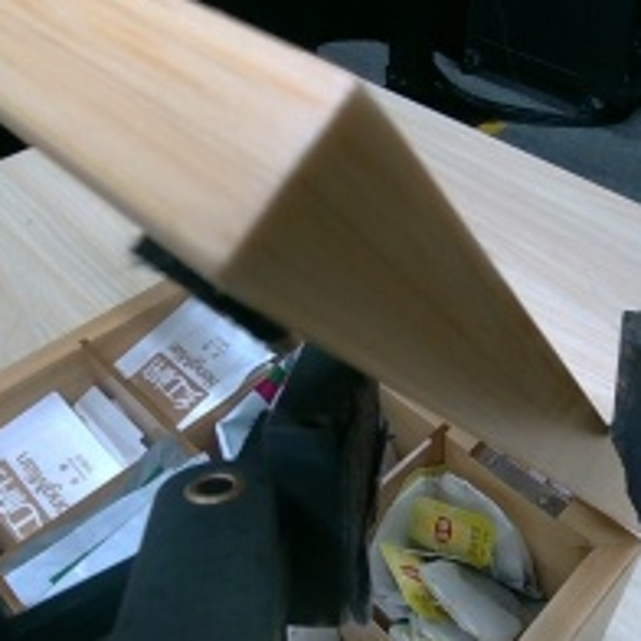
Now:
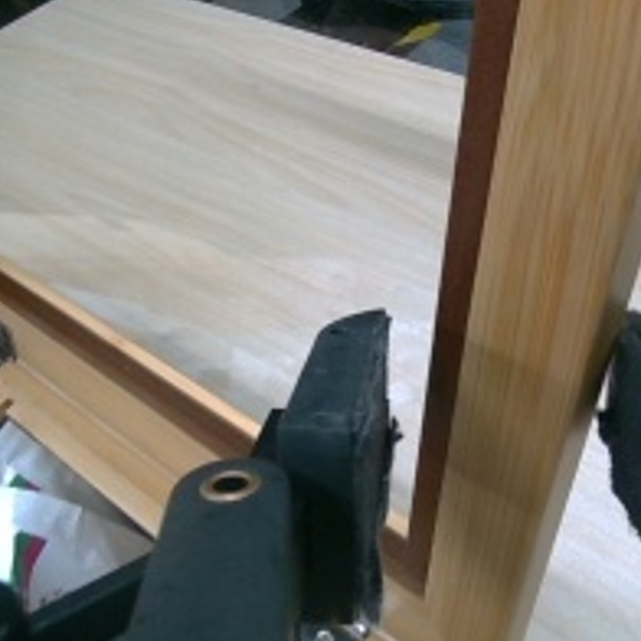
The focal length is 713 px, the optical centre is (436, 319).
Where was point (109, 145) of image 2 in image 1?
hidden
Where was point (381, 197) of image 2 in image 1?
[519, 256]
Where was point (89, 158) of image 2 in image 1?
hidden
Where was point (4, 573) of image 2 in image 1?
hidden
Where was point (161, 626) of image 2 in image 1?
on the gripper
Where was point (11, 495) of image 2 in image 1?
hidden
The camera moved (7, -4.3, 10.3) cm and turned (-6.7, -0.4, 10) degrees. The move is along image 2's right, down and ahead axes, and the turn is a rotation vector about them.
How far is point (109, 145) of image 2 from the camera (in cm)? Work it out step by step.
Match in image 1: hidden, so can't triangulate
Depth ≈ 39.5 cm
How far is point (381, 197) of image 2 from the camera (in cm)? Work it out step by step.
Match in image 1: (519, 256)
Lens distortion: small
With the camera's turn undone = (519, 256) rotated by (6.7, 0.4, -10) degrees = (506, 157)
Shift in x = 506 - 381 = 125 px
Pixels from centre = 506 - 436 = 70 px
Depth = (focal length × move right - pixels from centre × move ahead) / shift = (713 × 7 - 70 × 10.3) / 125 = (4991 - 721) / 125 = 4270 / 125 = 34.2 cm
